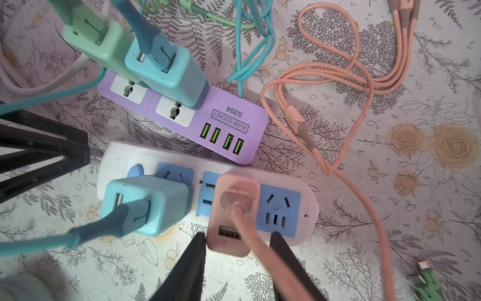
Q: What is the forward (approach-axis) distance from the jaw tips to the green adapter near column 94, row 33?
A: 6.4 cm
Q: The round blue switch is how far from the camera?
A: 14.6 cm
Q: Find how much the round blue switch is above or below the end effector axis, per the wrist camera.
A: Up: 0.4 cm
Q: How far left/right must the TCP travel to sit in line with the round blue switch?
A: Left: 8.6 cm
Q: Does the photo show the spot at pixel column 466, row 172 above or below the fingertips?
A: Above
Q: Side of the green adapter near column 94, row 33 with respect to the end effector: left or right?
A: Left
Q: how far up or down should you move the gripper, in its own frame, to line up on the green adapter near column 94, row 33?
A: Up: 9.9 cm
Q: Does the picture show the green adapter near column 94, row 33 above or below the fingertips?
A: Above
